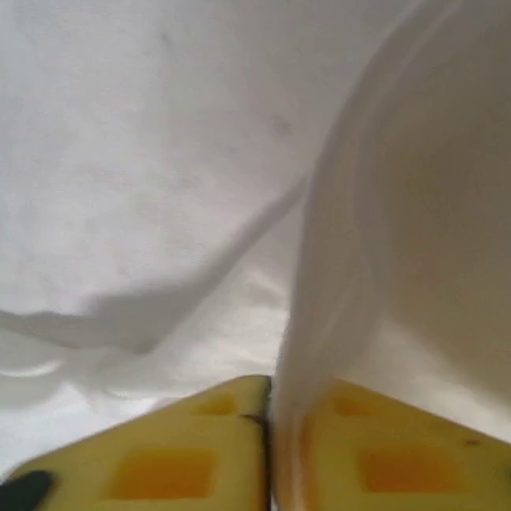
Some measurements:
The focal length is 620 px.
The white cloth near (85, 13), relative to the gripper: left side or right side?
I'm going with left.
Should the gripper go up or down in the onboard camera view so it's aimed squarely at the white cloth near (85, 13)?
Direction: up.
